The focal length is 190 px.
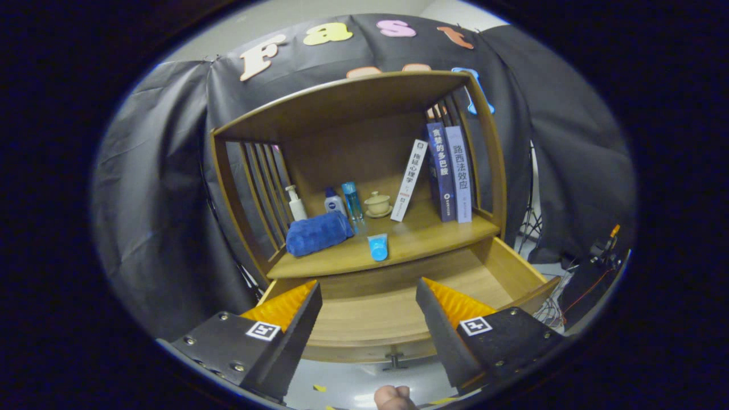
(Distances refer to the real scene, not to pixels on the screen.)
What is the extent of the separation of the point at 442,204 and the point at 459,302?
1.210ft

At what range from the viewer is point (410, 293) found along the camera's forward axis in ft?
1.21

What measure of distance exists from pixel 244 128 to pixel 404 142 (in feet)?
1.68

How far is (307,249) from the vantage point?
0.43m

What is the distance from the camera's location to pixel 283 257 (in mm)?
440

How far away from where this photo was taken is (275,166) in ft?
1.74

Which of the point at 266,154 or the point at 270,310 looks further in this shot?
the point at 266,154

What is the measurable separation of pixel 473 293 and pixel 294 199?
58.1cm

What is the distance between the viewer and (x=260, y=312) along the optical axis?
3.26 inches

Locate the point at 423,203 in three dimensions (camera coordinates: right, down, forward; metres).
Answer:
(0.191, -0.036, 0.633)

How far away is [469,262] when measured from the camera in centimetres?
40.9

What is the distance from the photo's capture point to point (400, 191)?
1.611 ft

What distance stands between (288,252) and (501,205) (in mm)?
534

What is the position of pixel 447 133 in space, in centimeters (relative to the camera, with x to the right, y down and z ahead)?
(17.1, -19.7, 34.7)

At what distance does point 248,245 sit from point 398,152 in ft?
1.85

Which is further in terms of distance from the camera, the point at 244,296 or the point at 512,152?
the point at 512,152

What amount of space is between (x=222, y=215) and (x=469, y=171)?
88.6cm

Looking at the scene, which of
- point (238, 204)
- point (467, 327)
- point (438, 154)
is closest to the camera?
point (467, 327)

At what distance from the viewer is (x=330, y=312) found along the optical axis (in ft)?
1.17

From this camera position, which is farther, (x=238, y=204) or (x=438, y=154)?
(x=438, y=154)

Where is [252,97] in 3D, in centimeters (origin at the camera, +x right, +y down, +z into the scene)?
(-50.9, -57.8, 53.9)

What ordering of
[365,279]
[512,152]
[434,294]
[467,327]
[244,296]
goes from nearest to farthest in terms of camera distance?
[467,327] < [434,294] < [365,279] < [244,296] < [512,152]

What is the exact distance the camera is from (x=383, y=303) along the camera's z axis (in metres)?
0.36
